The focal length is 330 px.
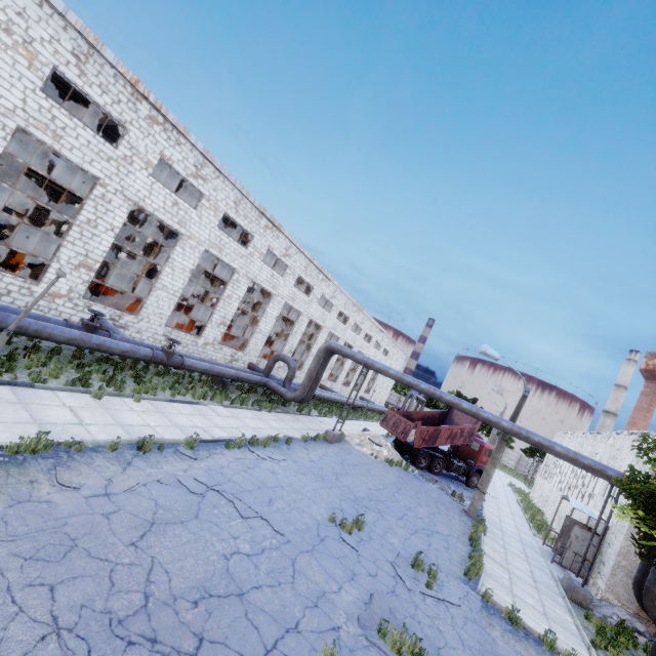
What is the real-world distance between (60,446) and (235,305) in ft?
53.4

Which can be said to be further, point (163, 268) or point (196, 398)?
point (163, 268)

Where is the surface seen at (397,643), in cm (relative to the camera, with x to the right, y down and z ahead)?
(128, 585, 609)

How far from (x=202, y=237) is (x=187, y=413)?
1082cm

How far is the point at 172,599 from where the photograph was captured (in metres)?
5.03

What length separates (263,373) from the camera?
23047mm

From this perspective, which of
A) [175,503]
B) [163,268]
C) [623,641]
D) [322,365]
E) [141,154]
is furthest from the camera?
[322,365]

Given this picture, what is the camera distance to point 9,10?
10648 mm

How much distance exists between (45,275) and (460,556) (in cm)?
1984

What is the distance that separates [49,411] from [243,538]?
19.5 ft

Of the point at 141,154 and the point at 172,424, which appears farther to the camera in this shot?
the point at 141,154

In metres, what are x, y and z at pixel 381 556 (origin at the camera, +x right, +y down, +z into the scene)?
(1.52, 6.43, 9.24)

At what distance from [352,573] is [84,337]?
11.5 m

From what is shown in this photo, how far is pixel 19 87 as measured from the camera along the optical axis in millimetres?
11398

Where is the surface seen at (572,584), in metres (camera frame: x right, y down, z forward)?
(9.76, 10.26, 13.10)

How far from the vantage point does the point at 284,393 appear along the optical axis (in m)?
20.8

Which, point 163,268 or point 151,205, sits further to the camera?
point 163,268

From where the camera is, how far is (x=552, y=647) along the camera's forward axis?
27.9 feet

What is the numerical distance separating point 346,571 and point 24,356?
11736 millimetres

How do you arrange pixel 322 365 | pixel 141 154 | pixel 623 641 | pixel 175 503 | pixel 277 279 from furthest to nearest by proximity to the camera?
pixel 277 279
pixel 322 365
pixel 141 154
pixel 623 641
pixel 175 503

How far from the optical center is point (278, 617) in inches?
221

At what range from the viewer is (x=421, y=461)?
2305cm

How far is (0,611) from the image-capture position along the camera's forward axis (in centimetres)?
386
